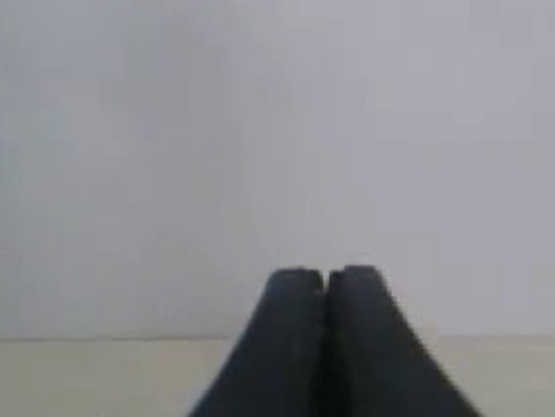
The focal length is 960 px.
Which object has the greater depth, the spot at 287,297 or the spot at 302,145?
The spot at 302,145

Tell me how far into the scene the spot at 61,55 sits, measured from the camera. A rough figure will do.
72 centimeters

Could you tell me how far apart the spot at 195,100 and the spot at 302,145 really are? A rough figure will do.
9 centimeters

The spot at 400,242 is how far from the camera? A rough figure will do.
72 centimeters

